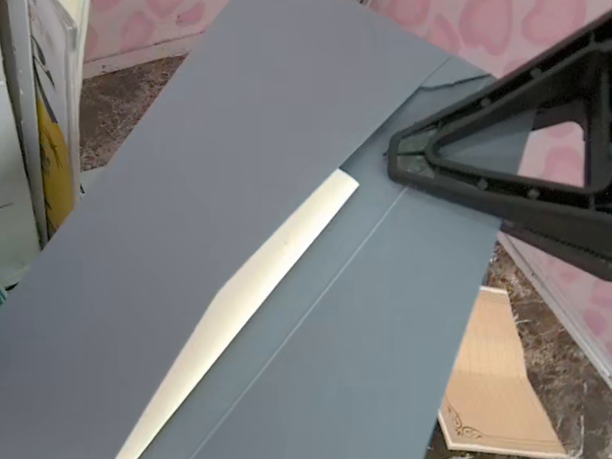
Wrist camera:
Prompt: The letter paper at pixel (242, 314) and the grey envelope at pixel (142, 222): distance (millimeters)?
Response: 56

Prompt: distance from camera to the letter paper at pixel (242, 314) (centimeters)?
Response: 18

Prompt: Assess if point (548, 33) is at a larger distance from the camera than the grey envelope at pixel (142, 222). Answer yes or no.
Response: Yes

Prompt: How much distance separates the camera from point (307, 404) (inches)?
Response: 7

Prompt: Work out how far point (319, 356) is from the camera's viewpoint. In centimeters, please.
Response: 17

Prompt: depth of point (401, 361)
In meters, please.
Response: 0.17

